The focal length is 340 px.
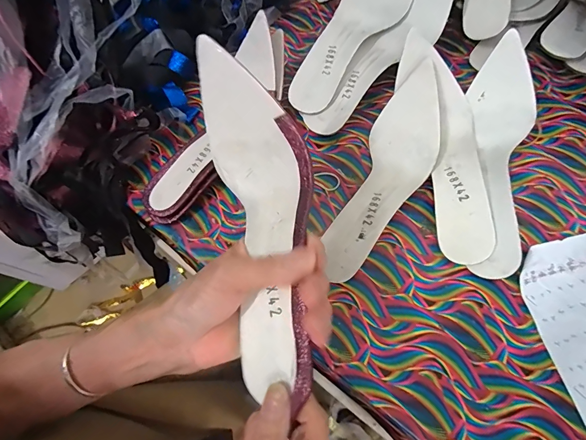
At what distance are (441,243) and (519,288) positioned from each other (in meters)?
0.085

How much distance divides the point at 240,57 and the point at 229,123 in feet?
0.617

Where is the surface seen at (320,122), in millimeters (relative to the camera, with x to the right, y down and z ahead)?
(34, -118, 416)

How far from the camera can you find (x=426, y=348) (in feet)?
1.076

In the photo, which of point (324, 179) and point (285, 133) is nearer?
point (285, 133)

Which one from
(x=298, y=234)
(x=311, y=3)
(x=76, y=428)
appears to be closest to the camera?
(x=298, y=234)

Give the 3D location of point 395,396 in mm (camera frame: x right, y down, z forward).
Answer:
(94, 162, 314)

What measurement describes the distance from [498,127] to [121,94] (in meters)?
0.433

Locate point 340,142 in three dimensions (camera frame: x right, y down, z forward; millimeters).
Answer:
(59, -96, 425)

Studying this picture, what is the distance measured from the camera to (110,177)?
1.315 feet

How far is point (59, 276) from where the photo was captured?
41.15 inches

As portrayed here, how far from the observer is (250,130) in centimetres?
27.2

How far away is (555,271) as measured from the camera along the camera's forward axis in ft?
1.143

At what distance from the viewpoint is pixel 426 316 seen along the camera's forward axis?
340 millimetres

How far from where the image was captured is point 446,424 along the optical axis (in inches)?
11.92

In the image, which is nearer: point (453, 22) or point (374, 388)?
point (374, 388)

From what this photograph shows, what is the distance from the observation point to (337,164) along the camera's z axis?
41.6 centimetres

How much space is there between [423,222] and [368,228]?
6.9 cm

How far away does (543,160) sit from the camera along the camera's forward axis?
0.401m

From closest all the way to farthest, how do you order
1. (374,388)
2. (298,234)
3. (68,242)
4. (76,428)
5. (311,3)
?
(298,234) → (374,388) → (76,428) → (68,242) → (311,3)

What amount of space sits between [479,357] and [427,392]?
0.059m

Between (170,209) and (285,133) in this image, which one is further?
(170,209)

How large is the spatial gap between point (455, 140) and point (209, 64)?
284 millimetres
